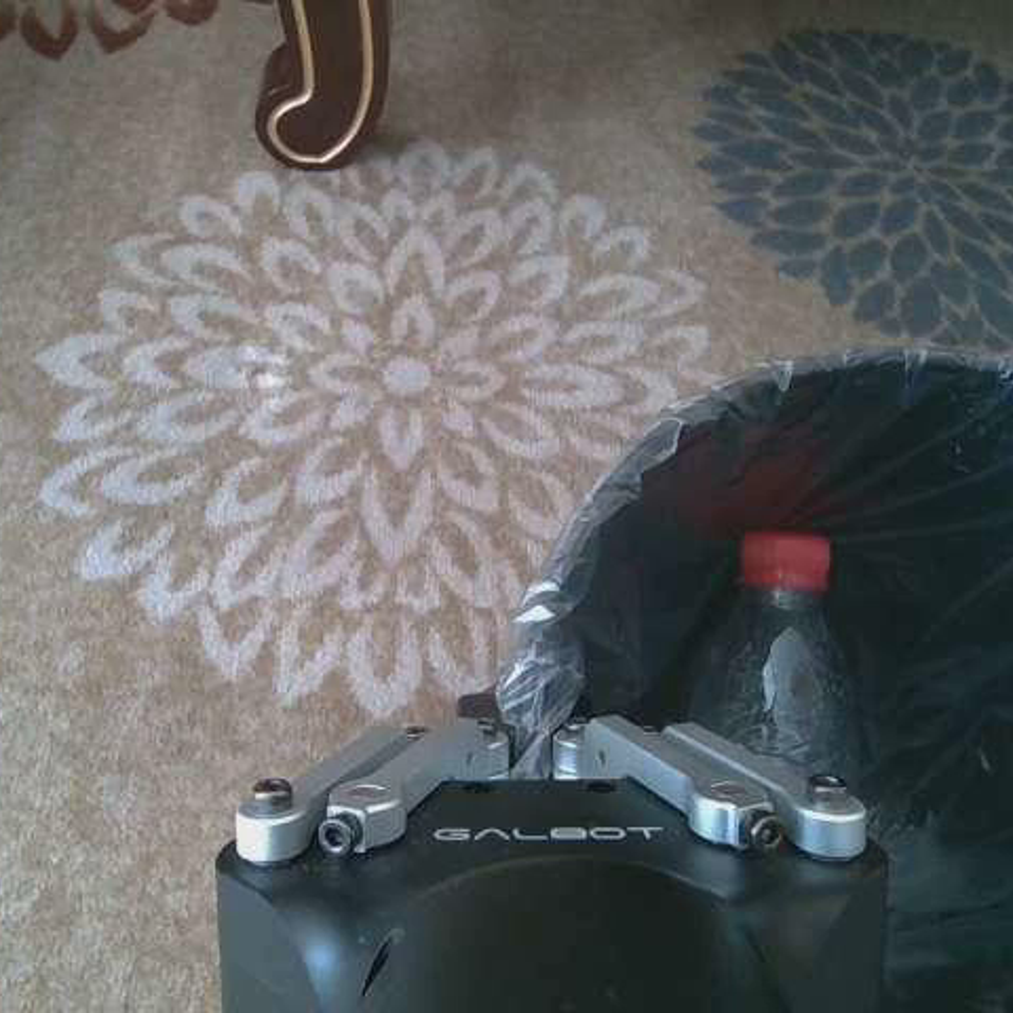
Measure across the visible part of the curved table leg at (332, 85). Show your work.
Physical span ≈ 8.9 cm
Edge pixels: (264, 85), (387, 85)
Span in pixels = 387 - 264 = 123 px
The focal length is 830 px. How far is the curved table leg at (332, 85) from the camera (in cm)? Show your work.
Distance = focal length · physical span / span in pixels = 830 · 8.9 / 123 = 60.1 cm
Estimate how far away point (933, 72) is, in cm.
75.2
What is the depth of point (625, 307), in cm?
59.2
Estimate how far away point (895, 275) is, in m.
0.631
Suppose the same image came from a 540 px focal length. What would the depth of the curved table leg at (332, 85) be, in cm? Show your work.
Distance = focal length · physical span / span in pixels = 540 · 8.9 / 123 = 39.1 cm
